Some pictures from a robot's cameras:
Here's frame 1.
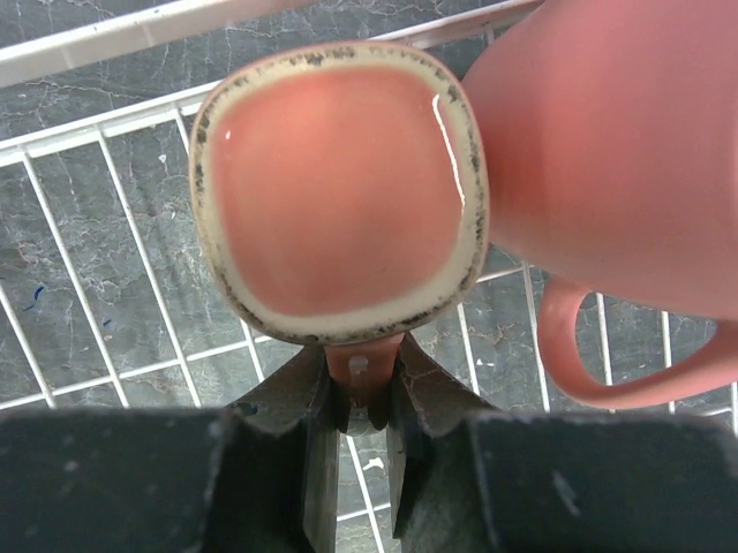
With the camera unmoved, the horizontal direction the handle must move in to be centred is left.
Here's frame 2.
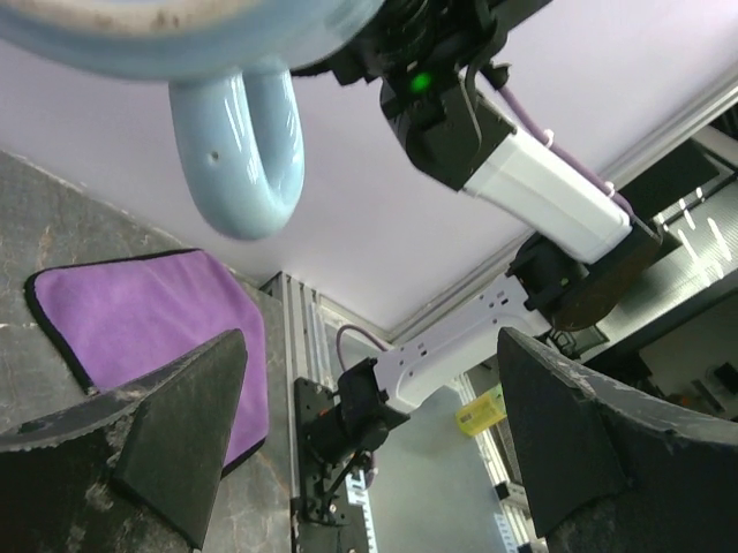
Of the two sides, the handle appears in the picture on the left.
